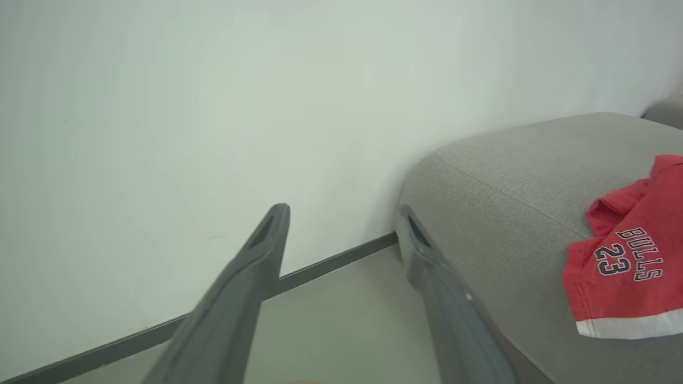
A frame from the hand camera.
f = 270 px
### Tell me the distance from the camera to the surface at (607, 113). Report lengths in centimetres. No need to be exact. Digits only.
91

### Please determine how far apart the surface at (88, 364) and the surface at (263, 80) are. Report lengths in centimetres. No need to be exact. Digits only.
62

### Say the depth of the surface at (85, 187). Report lengths in centimetres. No need to be exact. Digits only.
34

### I'd like the distance from the camera to the surface at (88, 364). Report lengths in centimetres. No need to be exact. Digits only.
46

### Given the surface at (608, 359) and the surface at (572, 19), return the one closer to the camera.
surface at (608, 359)

### Estimate the camera's range to the surface at (523, 284). Report lengths in centimetres. No need to be exact. Digits only.
40

